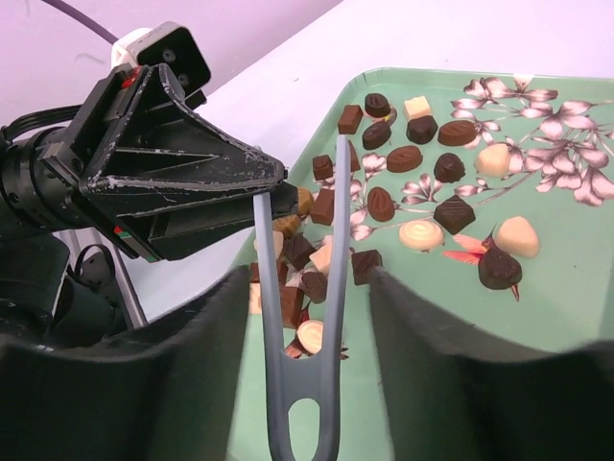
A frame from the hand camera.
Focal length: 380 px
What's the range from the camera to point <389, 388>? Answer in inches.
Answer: 4.5 inches from the camera.
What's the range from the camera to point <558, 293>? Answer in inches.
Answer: 10.9 inches from the camera.
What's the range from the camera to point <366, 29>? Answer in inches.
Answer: 21.7 inches from the camera.
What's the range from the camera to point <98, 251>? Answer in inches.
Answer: 17.8 inches from the camera.
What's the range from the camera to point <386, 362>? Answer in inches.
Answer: 4.7 inches from the camera.
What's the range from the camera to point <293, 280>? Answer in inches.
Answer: 13.9 inches from the camera.
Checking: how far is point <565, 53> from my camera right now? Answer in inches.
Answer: 16.1 inches from the camera.
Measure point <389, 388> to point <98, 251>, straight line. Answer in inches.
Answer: Around 17.3 inches, point to point.
